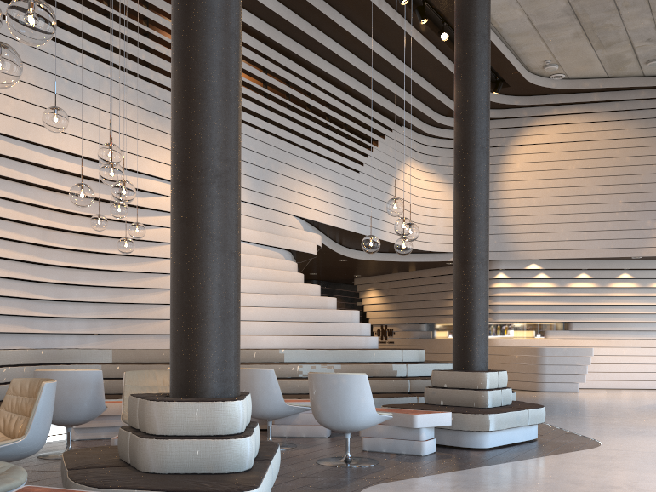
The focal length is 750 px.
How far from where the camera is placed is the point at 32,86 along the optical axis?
7.40 metres

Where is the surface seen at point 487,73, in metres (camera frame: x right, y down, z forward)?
(1.67, -1.77, 8.09)

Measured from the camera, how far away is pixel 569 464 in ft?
19.7

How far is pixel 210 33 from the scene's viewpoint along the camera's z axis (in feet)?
13.3

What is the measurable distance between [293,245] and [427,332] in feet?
26.3

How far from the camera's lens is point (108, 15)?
27.8 feet

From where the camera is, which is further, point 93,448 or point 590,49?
point 590,49

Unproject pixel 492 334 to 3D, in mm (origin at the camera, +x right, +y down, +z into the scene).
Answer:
(3681, 1986, 16655)

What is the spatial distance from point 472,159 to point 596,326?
9.55m

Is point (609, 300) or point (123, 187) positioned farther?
point (609, 300)

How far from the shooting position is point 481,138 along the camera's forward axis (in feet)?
26.1

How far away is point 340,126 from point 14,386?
12962mm

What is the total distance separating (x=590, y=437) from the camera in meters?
7.71

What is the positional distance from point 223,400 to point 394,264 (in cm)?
1303

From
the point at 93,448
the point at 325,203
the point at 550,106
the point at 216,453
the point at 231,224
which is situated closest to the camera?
the point at 216,453

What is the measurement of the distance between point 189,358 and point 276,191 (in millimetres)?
7217

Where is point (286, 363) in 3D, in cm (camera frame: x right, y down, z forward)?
(-52, 147, 932)

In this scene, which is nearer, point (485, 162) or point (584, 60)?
point (485, 162)

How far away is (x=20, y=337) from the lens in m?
8.04

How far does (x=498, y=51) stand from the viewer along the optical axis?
43.5 feet

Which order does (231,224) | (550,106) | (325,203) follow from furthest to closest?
(550,106) → (325,203) → (231,224)

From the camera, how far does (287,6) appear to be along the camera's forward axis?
1080 cm

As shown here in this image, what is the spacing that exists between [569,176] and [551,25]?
3628 mm
